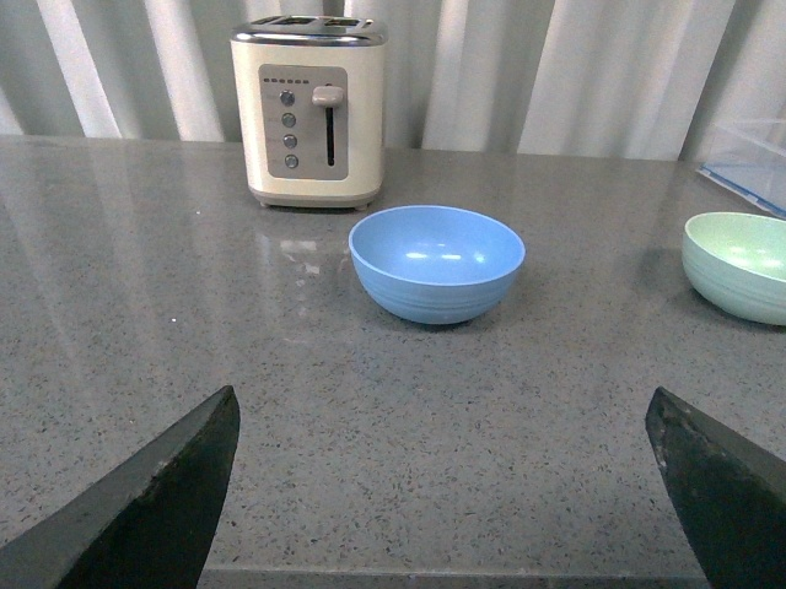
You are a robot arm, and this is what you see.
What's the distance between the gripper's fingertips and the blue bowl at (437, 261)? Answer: 13.8 in
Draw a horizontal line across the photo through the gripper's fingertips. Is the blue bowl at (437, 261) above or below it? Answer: above
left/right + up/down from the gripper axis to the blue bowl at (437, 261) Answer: 1.3 in right, then 4.8 in down
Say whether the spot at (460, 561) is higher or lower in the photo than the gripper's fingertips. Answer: lower
